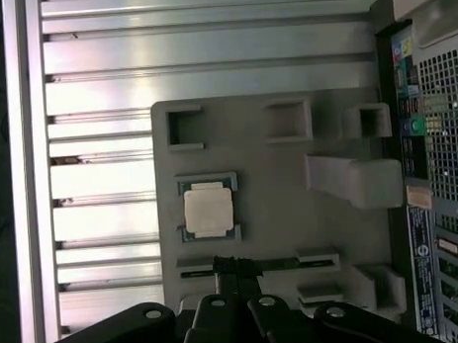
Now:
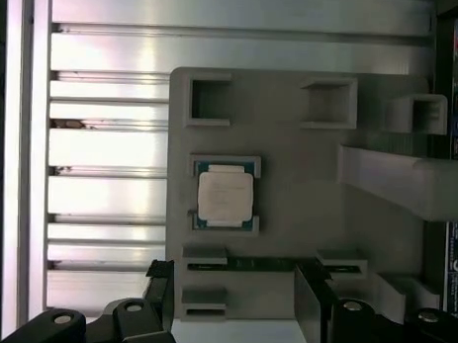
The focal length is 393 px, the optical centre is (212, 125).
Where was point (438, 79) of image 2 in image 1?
[383, 89]
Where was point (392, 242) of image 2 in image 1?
[362, 236]
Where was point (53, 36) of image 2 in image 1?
[47, 85]
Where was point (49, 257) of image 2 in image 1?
[60, 281]
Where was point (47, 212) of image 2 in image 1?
[55, 240]
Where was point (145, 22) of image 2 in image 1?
[127, 65]
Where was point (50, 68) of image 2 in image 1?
[47, 114]
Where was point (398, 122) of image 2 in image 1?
[350, 129]
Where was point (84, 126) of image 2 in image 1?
[81, 161]
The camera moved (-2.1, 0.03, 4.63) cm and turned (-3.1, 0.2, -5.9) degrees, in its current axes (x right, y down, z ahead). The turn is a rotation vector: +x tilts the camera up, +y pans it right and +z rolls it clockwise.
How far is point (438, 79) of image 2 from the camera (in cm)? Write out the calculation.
Same point in image 1: (383, 89)
Lens distortion: small
With the camera's turn undone = (383, 89) rotated by (3.1, -0.2, 5.9) degrees = (386, 85)
Disparity in x = 386 - 438 = -52 px
Pixels from centre = 386 - 212 = 174 px
Depth = (focal length · move right - pixels from centre · move ahead) / disparity = (393 · (-2.1) - 174 · 4.63) / (-52) = (-825.3 - 805.62) / (-52) = -1630.92 / (-52) = 31.4 cm
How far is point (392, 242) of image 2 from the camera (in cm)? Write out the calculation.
Same point in image 1: (362, 236)
Lens distortion: small
With the camera's turn undone = (362, 236) rotated by (3.1, -0.2, 5.9) degrees = (347, 228)
Disparity in x = 347 - 392 = -45 px
Pixels from centre = 347 - 212 = 135 px
Depth = (focal length · move right - pixels from centre · move ahead) / disparity = (393 · (-2.1) - 135 · 4.63) / (-45) = (-825.3 - 625.05) / (-45) = -1450.35 / (-45) = 32.2 cm
